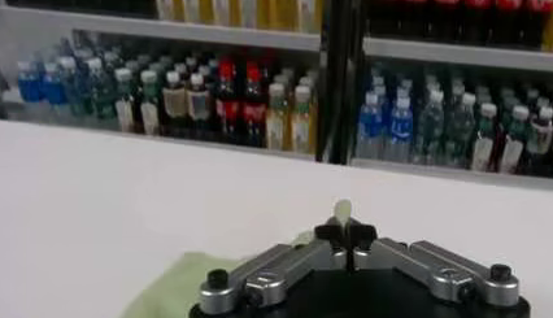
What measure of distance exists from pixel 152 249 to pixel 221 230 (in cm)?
4.7

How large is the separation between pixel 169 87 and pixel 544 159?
101.9 centimetres

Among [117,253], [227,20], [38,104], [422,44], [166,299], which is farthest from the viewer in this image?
[38,104]

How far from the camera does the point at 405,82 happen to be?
115.8 centimetres

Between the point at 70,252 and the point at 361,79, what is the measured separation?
876 millimetres

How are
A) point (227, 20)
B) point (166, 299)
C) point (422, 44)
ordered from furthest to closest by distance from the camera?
1. point (227, 20)
2. point (422, 44)
3. point (166, 299)

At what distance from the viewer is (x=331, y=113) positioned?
1.06 metres

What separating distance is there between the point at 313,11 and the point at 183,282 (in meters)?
0.87

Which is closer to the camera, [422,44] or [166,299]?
[166,299]

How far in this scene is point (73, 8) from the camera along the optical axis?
3.844 ft

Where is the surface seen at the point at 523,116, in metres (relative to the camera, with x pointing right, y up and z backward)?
(0.617, 0.106, -0.998)

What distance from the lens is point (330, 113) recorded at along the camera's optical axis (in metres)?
1.06

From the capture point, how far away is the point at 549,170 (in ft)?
3.41

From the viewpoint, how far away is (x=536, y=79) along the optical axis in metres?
1.16

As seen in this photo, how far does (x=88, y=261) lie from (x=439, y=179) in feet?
0.90

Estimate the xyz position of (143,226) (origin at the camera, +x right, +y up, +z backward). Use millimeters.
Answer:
(-93, -47, -323)

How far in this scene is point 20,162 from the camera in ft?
1.30

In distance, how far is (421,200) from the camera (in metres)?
0.34

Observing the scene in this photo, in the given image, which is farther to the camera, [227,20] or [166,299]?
[227,20]

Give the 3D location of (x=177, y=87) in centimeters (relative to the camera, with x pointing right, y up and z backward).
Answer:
(-26.4, 19.4, -120.1)

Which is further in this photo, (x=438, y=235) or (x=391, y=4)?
(x=391, y=4)

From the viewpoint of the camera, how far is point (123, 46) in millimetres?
1394

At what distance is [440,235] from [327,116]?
78.0 centimetres
